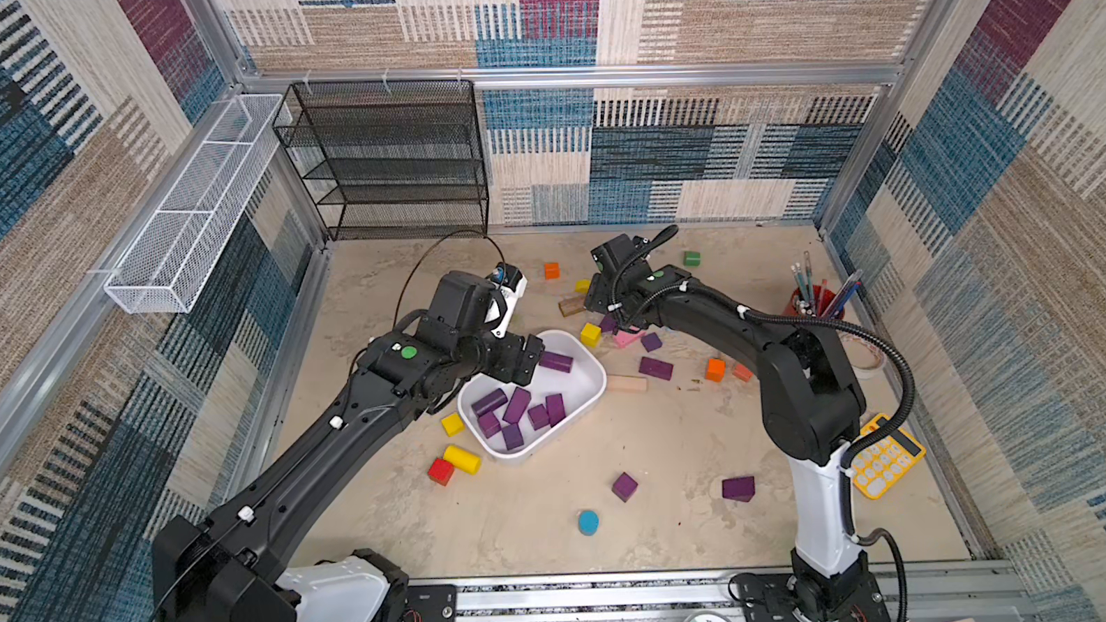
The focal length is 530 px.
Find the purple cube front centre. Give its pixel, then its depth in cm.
(624, 486), 84.5 cm
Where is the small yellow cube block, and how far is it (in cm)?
(452, 426), 91.3 cm
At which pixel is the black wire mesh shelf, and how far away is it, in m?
(355, 143), 1.080 m
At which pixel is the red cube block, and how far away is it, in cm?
(441, 470), 87.1 cm
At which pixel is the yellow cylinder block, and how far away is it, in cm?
(470, 463), 87.2 cm
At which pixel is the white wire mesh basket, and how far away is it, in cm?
(173, 257), 72.6 cm
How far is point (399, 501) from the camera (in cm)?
85.6
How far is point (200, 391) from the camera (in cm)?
85.0
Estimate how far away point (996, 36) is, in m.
0.78
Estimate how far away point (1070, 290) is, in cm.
67.8
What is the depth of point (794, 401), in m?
0.53
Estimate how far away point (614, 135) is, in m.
1.09
